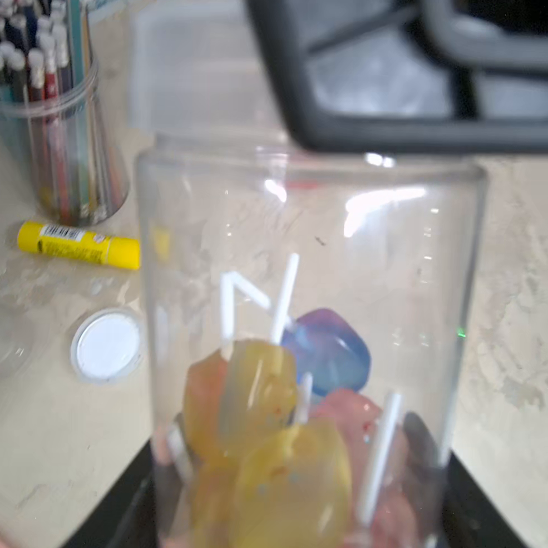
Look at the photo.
The width of the white lid at (107, 342) is 5.3 centimeters.
The estimated distance from the pencil holder at (59, 141) to the yellow glue stick at (40, 238) is 10.0 centimeters.
The pencil holder at (59, 141) lies at roughly 25.1 centimeters from the camera.
The yellow glue stick at (40, 238) lies at roughly 30.8 centimeters from the camera.
The range from the camera to the white lid at (107, 342) is 30.4 centimeters.
